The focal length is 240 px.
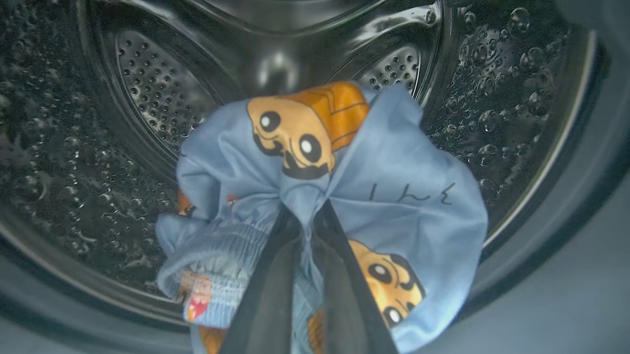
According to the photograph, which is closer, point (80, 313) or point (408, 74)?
point (80, 313)

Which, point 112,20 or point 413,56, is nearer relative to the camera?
point 112,20

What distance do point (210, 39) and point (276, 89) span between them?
0.356 feet

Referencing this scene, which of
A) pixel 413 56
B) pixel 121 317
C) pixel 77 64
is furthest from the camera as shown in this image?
pixel 413 56

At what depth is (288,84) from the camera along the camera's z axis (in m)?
0.37

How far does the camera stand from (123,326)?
0.575ft

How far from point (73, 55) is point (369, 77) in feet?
1.22

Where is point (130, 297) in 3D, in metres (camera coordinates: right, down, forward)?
(-0.151, 0.105, 0.195)

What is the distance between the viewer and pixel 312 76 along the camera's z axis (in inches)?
14.46

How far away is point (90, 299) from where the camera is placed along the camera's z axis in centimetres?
17.2

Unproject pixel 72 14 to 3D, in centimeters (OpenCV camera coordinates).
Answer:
(-25.7, -16.8, 24.2)

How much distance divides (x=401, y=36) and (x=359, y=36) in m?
0.06

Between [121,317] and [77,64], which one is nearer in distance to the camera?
[121,317]

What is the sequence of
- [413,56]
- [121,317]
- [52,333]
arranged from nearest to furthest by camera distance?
[52,333]
[121,317]
[413,56]

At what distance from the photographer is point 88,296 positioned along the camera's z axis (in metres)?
0.17

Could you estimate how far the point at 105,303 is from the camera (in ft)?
0.58

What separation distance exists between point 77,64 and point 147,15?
0.10m

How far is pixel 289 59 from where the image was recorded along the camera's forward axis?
13.78 inches

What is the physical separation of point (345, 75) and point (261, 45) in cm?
12.8

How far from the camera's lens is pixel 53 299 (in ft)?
0.49

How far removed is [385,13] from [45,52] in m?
0.39

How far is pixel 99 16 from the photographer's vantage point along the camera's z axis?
0.856 feet

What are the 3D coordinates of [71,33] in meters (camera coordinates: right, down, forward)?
(-0.265, -0.152, 0.250)
